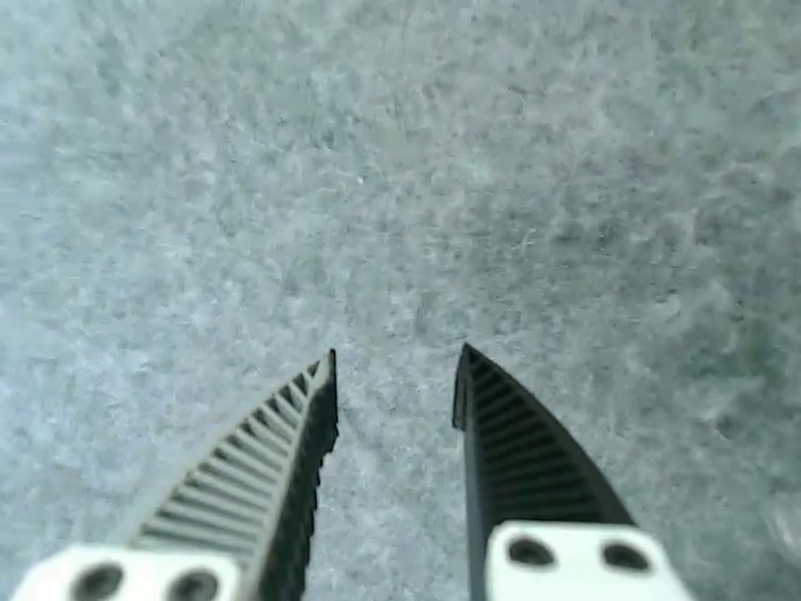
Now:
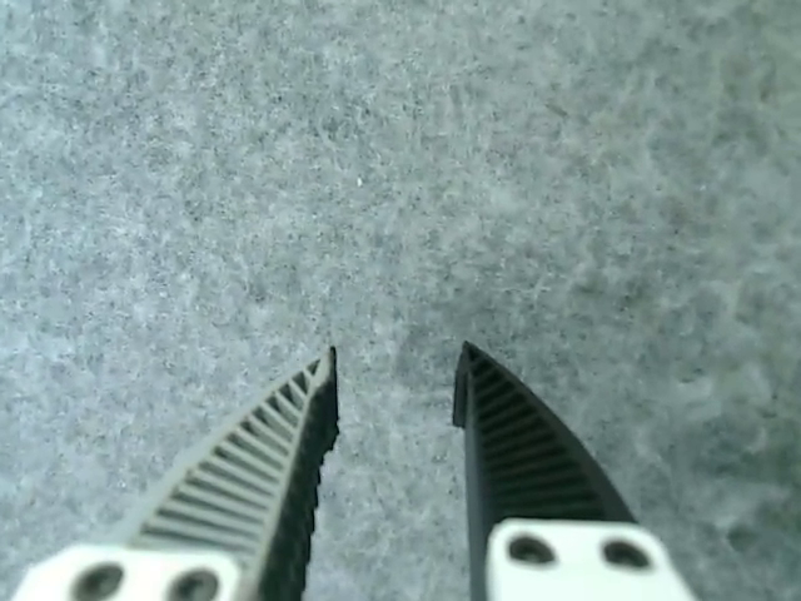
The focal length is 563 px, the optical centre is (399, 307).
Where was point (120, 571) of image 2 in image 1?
on the gripper
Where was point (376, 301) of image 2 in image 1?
[389, 277]
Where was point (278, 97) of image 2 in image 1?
[281, 120]
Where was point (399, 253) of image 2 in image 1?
[403, 234]
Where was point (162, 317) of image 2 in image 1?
[216, 320]
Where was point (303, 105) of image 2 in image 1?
[303, 124]
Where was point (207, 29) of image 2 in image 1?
[213, 74]
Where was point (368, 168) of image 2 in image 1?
[366, 167]
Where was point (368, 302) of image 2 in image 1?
[383, 279]
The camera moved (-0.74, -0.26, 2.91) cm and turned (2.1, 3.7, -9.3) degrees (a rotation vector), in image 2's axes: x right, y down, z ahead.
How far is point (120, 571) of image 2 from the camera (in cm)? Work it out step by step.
Same point in image 1: it moves with the camera, so can't triangulate
Depth ≈ 7.2 cm
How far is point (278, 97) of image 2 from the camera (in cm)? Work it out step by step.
Same point in image 1: (281, 120)
Lens distortion: small
With the camera's turn undone = (281, 120) rotated by (-2.1, -3.7, 9.3) degrees = (275, 121)
Shift in y = 121 − 97 = 24 px
Pixels from centre = 121 − 307 = -186 px
Depth = (focal length × move down − pixels from centre × move ahead) / shift = (563 × (-0.26) − (-186) × 2.91) / 24 = (-146.38 − (-541.26)) / 24 = 394.88 / 24 = 16.5 cm
